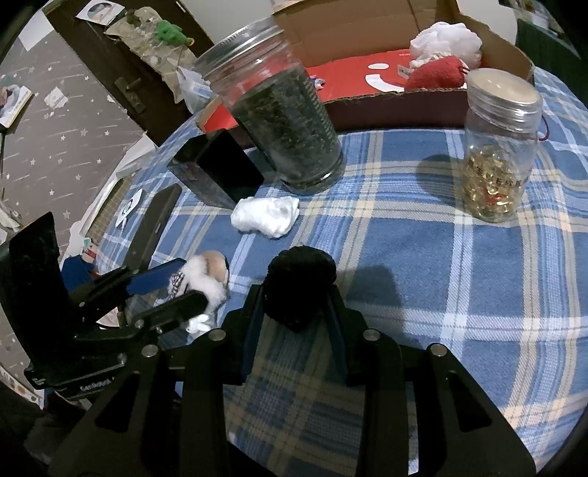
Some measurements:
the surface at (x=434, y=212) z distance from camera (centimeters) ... 11.8
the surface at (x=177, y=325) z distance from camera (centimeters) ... 12.8
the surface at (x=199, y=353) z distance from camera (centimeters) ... 6.6
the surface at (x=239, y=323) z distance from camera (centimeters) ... 8.6
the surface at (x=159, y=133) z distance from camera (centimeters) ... 100.9
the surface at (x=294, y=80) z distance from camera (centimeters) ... 10.8
